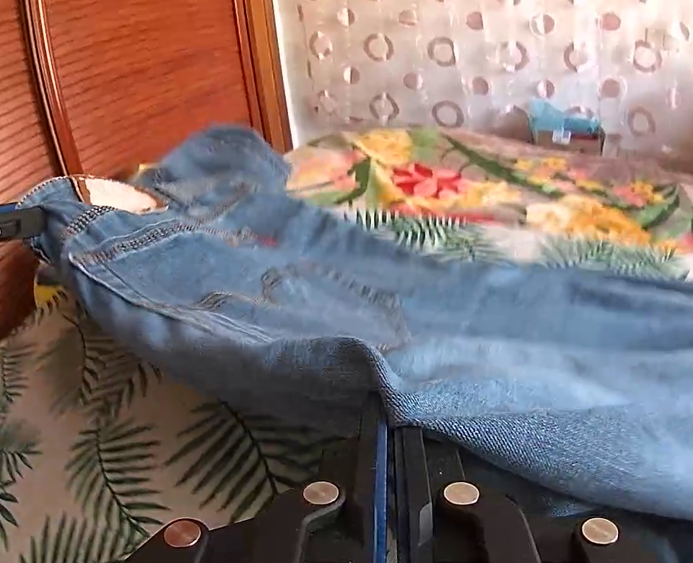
Prompt: Point (231, 76) is it farther from camera than point (403, 72)?
Response: nope

Prompt: How far into the scene is point (499, 167), counting from the camera?
Response: 119.3 cm

Prompt: Say the depth of point (85, 466).
Response: 24.5 cm

Prompt: Where along the depth axis is point (33, 298), counting from the camera?
Response: 77.4 cm

Prompt: nearer the camera? point (79, 39) or point (401, 147)
Response: point (79, 39)

